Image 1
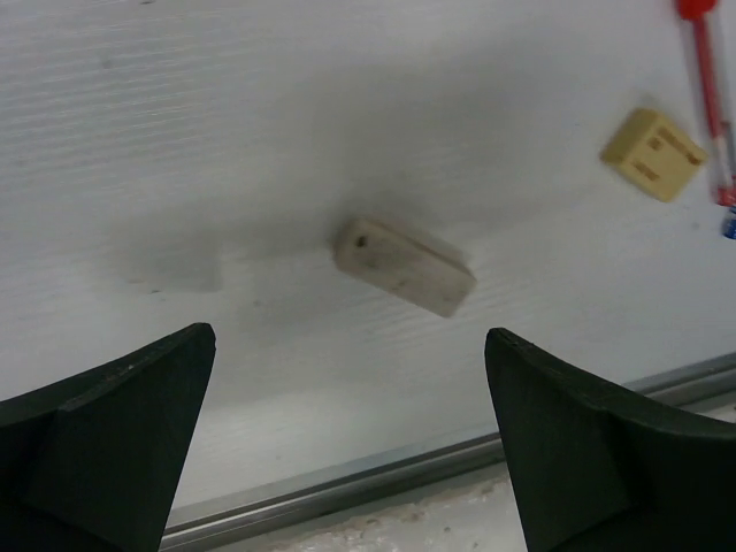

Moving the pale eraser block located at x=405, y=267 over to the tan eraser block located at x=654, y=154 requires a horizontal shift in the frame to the right.
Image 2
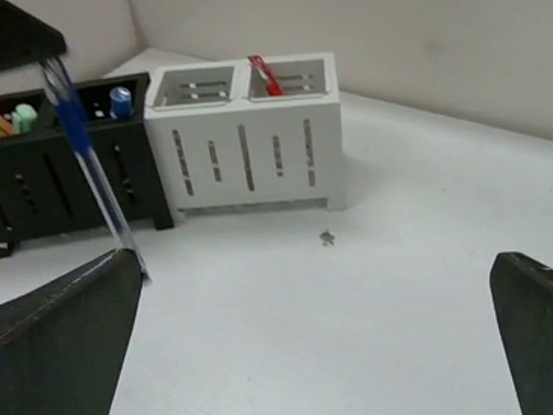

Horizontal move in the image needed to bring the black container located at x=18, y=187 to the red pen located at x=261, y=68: right.
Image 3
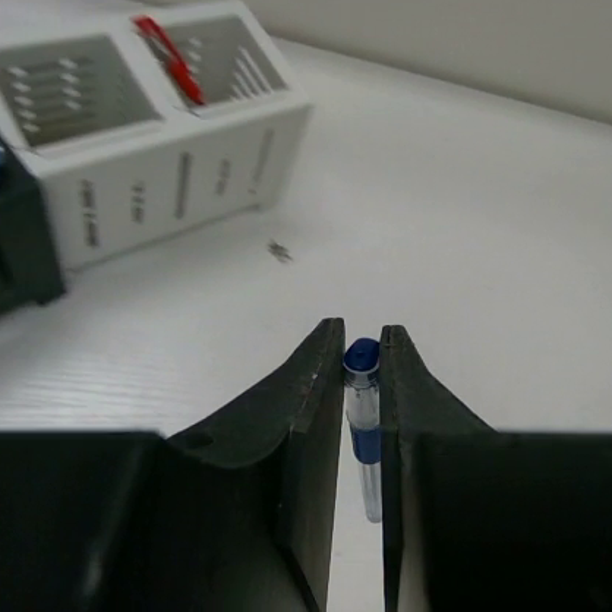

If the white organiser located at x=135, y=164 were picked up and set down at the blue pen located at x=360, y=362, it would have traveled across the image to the right.
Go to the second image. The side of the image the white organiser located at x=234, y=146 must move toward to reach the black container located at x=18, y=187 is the left.
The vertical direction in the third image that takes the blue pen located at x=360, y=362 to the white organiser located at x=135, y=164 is up.
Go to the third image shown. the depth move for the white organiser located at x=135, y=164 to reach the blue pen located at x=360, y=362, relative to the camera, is closer
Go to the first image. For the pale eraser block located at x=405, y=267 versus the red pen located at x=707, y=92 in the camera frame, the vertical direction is down.
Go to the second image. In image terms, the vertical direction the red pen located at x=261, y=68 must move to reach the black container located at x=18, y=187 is down.
